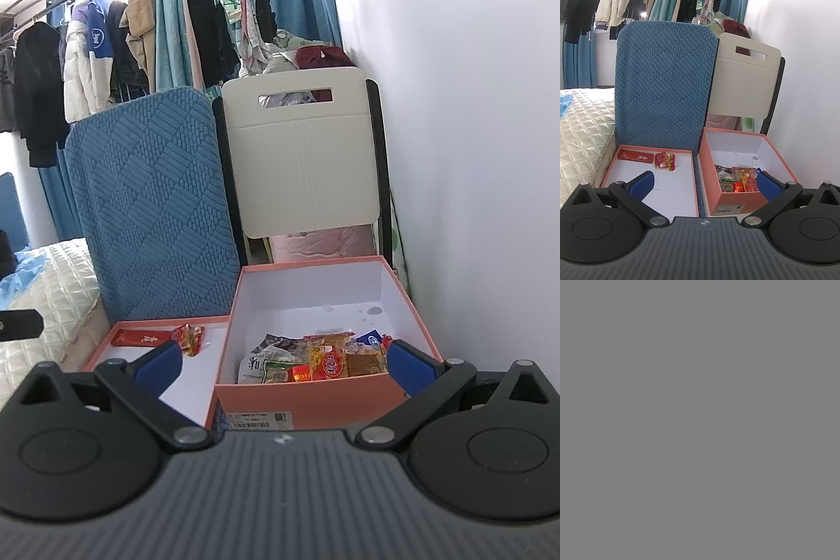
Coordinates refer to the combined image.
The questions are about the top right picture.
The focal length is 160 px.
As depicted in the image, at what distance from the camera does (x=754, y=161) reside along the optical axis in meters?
0.721

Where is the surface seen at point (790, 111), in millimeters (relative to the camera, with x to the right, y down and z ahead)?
(501, -161, 798)

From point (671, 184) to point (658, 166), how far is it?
102 mm

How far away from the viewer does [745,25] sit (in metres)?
1.367

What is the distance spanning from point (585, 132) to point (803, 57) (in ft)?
3.497

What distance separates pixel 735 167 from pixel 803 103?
1.624 ft

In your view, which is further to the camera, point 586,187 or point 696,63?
point 696,63

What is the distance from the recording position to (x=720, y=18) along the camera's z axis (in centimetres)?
122.0

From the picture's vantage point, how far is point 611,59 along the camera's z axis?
7.027 ft

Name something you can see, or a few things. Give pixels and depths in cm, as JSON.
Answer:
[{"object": "tray", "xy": [685, 194], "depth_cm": 53.5}]

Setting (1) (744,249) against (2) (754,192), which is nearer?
(1) (744,249)

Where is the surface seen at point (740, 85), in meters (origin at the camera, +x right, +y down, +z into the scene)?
(0.163, -0.219, 0.619)

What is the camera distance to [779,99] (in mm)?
885

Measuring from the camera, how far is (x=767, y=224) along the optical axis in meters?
0.060

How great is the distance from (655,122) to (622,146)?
18.9cm

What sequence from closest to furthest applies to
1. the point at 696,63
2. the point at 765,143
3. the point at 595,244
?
the point at 595,244 → the point at 696,63 → the point at 765,143

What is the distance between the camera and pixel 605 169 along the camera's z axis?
1.720 feet

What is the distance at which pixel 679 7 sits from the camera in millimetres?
949
